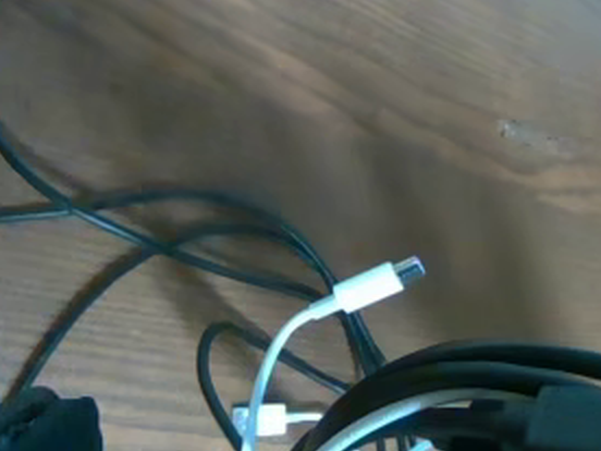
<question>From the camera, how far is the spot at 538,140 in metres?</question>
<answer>0.509</answer>
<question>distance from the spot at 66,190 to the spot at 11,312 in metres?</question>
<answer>0.054</answer>
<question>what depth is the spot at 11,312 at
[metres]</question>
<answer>0.305</answer>
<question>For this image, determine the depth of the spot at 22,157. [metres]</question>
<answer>0.314</answer>
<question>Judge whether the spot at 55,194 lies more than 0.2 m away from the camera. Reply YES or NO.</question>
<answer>YES</answer>
